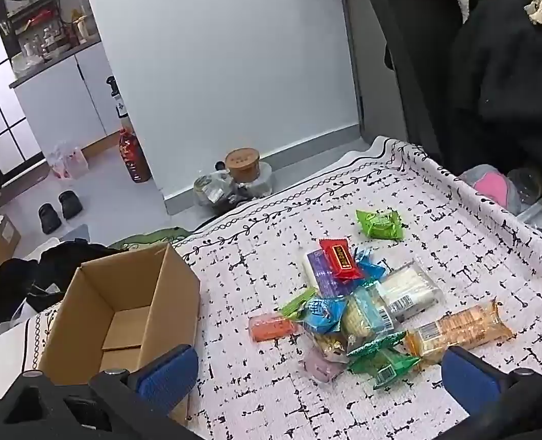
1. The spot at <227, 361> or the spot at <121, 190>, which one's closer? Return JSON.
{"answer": "spot at <227, 361>"}
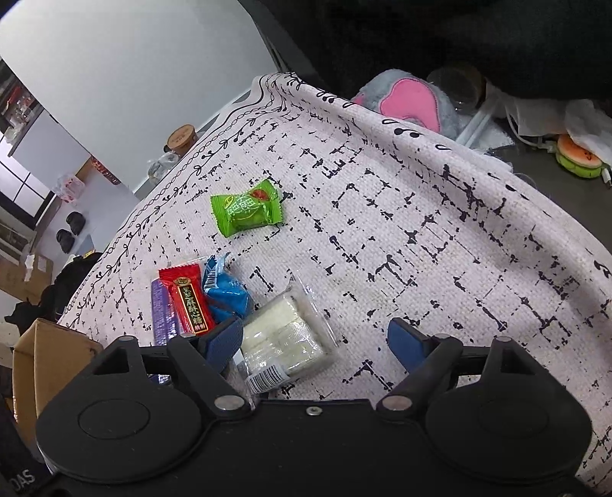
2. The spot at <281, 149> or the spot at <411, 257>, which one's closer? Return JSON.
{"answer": "spot at <411, 257>"}
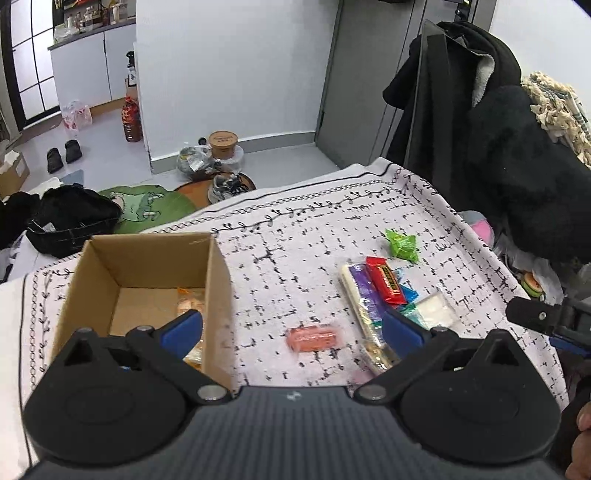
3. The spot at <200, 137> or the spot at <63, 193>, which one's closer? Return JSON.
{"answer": "spot at <63, 193>"}
